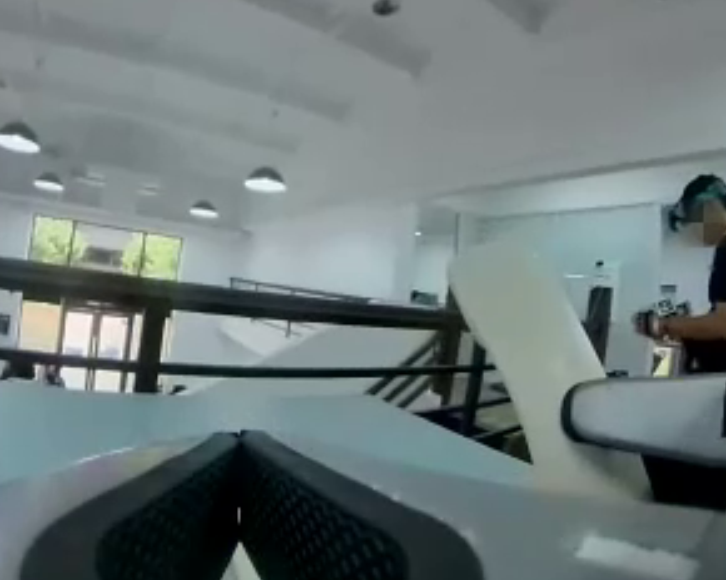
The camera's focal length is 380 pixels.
Operator: In this picture, how far from the camera is the point at (209,108)? In centimetres, please. Round it.
Robot: Approx. 500 cm.
Operator: In this picture, how far from the camera is the point at (461,93)? In centimetres, please. Round it.
Robot: Approx. 432 cm.
Operator: In this picture, how far from the camera is the point at (194,31)? In centimetres, please. Round it.
Robot: Approx. 349 cm.
Operator: In this picture, how far from the camera is the point at (389,358)? In centimetres, please. Round it.
Robot: Approx. 369 cm.
Operator: In this picture, how far from the camera is the point at (394,48)? In centimetres, please. Round it.
Robot: Approx. 408 cm.
